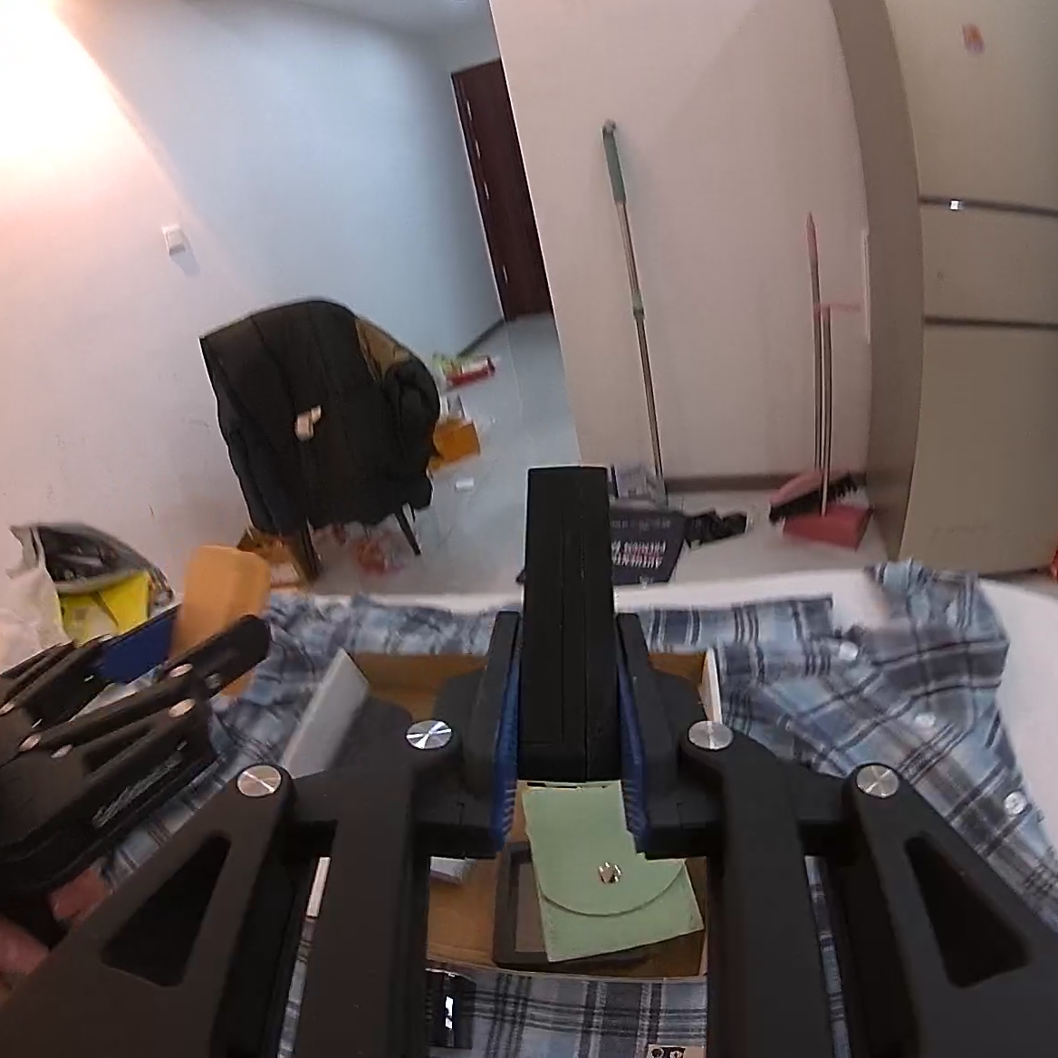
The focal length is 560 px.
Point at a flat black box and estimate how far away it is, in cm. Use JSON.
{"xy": [565, 551], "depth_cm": 11.7}
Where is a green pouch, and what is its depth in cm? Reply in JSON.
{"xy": [607, 877], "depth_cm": 20.8}
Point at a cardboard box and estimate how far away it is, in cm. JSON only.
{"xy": [399, 668], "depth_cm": 34.7}
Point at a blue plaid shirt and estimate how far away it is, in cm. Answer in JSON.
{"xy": [877, 696], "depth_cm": 27.6}
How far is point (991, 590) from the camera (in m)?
0.325
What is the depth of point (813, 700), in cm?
28.1
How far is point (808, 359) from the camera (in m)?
1.484
